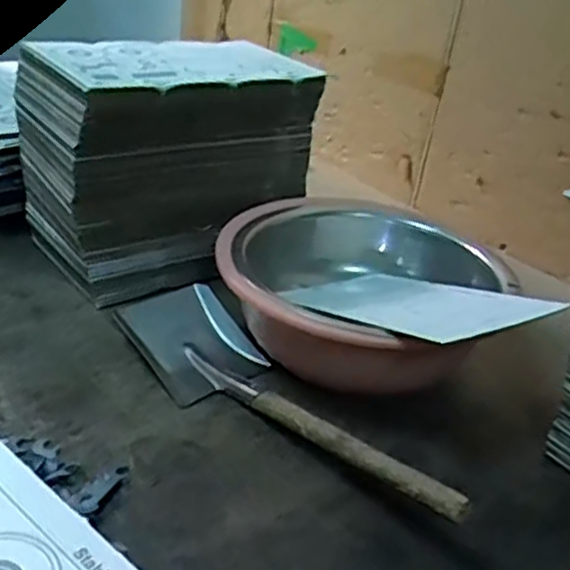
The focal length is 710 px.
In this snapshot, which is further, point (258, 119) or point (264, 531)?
point (258, 119)

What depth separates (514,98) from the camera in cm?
122.8

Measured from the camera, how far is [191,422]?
2.598 ft

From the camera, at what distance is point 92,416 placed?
782 millimetres

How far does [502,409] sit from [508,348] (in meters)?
0.076

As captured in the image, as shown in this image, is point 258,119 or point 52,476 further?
point 258,119

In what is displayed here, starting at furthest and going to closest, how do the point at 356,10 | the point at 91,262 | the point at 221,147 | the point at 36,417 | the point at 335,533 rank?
the point at 356,10 > the point at 221,147 > the point at 91,262 > the point at 36,417 > the point at 335,533

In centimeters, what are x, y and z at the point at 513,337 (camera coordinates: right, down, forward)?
(27.9, 6.4, 86.9)

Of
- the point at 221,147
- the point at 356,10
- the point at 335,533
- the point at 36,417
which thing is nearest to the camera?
the point at 335,533

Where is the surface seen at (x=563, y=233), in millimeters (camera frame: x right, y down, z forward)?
(480, -89, 1232)

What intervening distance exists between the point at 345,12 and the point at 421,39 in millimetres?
234

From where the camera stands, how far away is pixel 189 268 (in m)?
1.037

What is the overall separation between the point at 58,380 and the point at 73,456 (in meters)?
0.129

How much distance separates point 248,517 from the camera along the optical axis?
2.248 feet

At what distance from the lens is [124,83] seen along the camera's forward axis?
34.54 inches

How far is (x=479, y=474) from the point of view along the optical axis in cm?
79.3

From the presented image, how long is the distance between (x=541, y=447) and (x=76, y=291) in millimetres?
642

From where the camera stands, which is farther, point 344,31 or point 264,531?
point 344,31

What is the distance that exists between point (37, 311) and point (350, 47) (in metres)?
0.873

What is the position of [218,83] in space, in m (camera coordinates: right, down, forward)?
(-0.091, -0.274, 0.965)

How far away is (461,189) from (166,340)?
0.727 m

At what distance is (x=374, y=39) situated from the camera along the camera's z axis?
140.5cm

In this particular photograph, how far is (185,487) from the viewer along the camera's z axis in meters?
0.704
